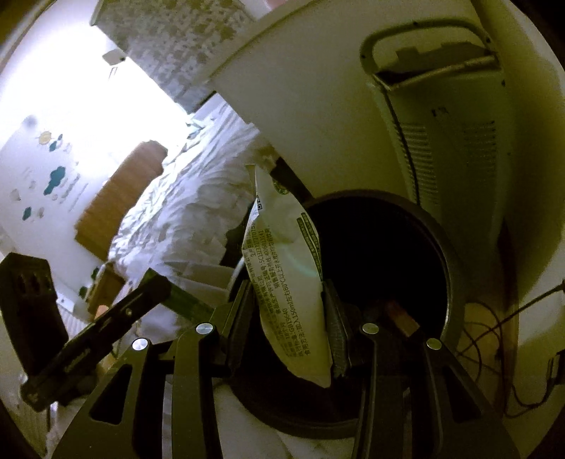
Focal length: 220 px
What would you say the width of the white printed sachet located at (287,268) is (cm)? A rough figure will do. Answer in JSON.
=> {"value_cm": 4}
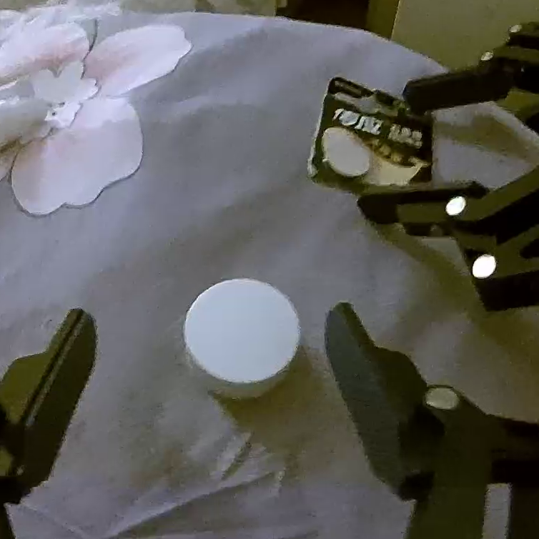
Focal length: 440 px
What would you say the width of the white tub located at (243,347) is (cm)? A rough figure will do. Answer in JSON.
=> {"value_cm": 4}
